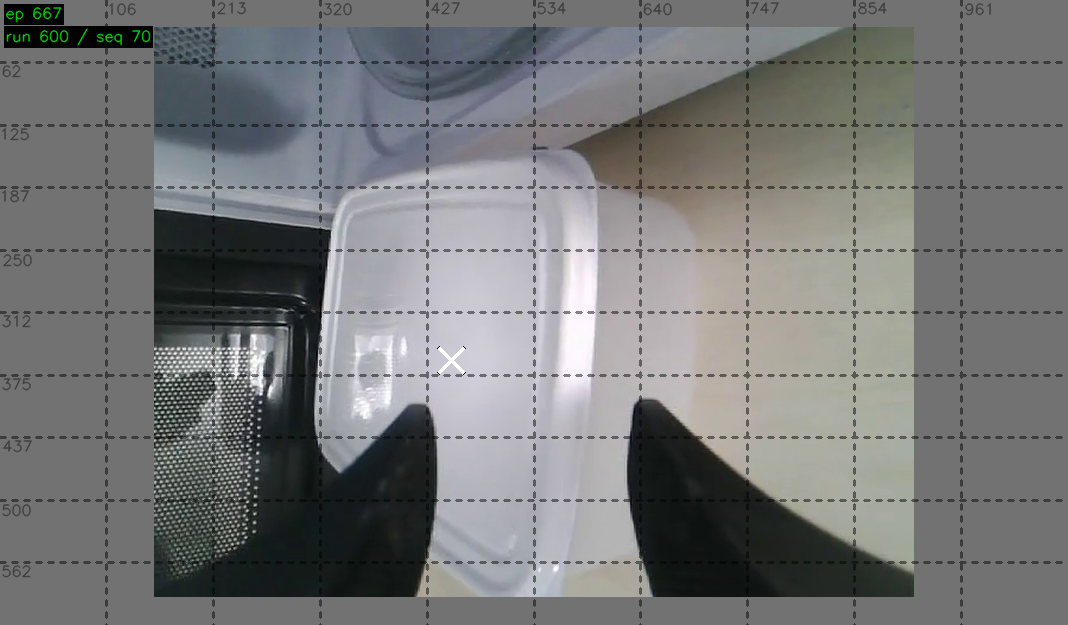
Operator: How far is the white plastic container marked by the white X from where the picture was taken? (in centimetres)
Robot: 19.3 cm
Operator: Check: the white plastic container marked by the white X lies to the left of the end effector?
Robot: yes
